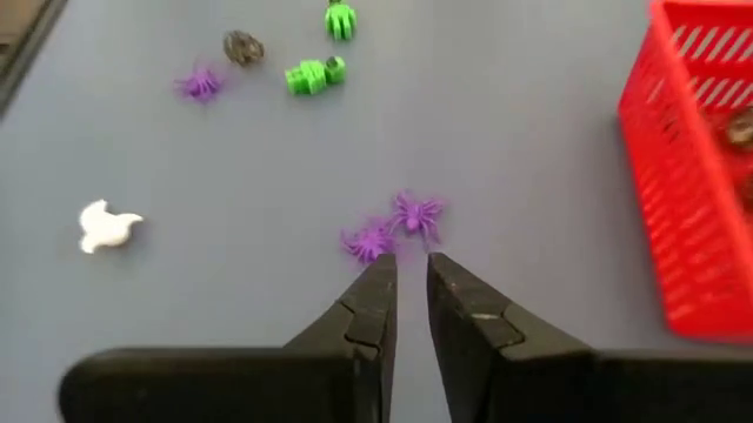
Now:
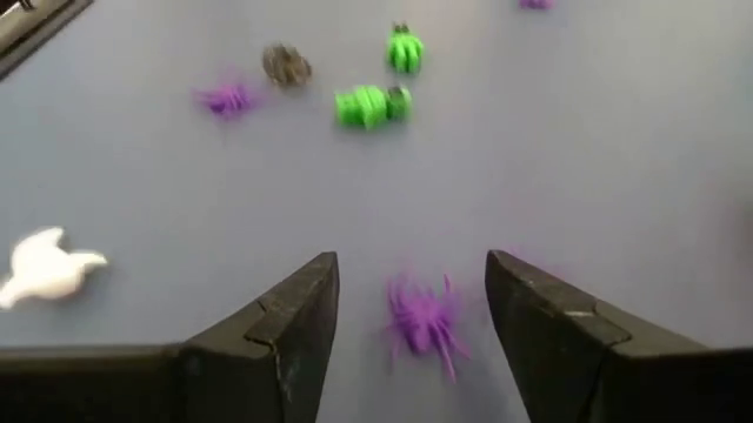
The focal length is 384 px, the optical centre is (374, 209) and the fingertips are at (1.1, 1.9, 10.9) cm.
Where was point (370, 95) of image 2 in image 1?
[312, 68]
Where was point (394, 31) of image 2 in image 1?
[329, 2]
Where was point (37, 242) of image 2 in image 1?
[94, 211]
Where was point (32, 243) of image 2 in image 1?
[91, 212]
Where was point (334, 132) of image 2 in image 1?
[288, 102]
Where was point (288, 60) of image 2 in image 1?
[244, 45]
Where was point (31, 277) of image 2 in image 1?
[99, 234]
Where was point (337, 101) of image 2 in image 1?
[286, 76]
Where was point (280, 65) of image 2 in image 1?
[238, 49]
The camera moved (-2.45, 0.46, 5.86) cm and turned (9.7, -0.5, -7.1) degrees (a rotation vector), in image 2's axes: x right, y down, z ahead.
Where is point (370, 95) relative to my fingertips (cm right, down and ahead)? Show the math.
In image 1: (312, 68)
Lens distortion: small
Without the rotation = (312, 68) rotated by (-9.7, 0.5, 7.1) degrees = (331, 132)
Shift in x = 331 - 370 = -39 px
Pixels from centre = 331 - 374 = -43 px
Depth = (focal length · move right - pixels from centre · move ahead) / shift = (384 · (-2.45) - (-43) · 5.86) / (-39) = (-940.8 - (-251.98)) / (-39) = -688.82 / (-39) = 17.7 cm
Right of the camera = (x - centre x) · depth / focal length = (370 - 374) · 17.7 / 384 = -0.2 cm
Down from the camera = (y - centre y) · depth / focal length = (95 - 209) · 17.7 / 384 = -5.3 cm
From the fingertips = (right, down, depth) - fingertips = (-0.2, -5.3, 17.7) - (1.1, 1.9, 10.9) = (-1.3, -7.2, 6.8) cm
Between the fingers? no
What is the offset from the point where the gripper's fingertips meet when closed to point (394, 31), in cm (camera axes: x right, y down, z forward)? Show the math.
In image 1: (329, 2)
Lens distortion: small
Without the rotation = (329, 2) rotated by (-9.7, 0.5, 7.1) degrees = (356, 76)
Shift in y = 76 - 31 = 45 px
Pixels from centre = 76 - 209 = -133 px
Depth = (focal length · move down - pixels from centre · move ahead) / shift = (384 · 0.46 - (-133) · 5.86) / 45 = (176.64 - (-779.38)) / 45 = 956.02 / 45 = 21.2 cm
Right of the camera ≈ 1.1 cm
Down from the camera ≈ -10.0 cm
From the fingertips = (right, down, depth) - fingertips = (1.1, -10.0, 21.2) - (1.1, 1.9, 10.9) = (0.0, -11.9, 10.3) cm
Between the fingers? no
